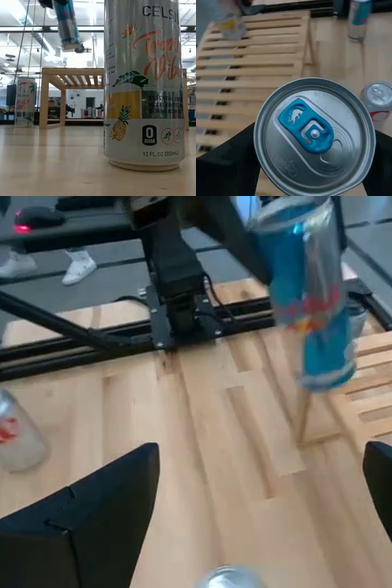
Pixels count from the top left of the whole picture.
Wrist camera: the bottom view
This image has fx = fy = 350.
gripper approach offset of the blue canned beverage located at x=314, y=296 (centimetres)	13.6
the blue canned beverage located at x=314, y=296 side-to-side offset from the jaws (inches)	right: 1.6
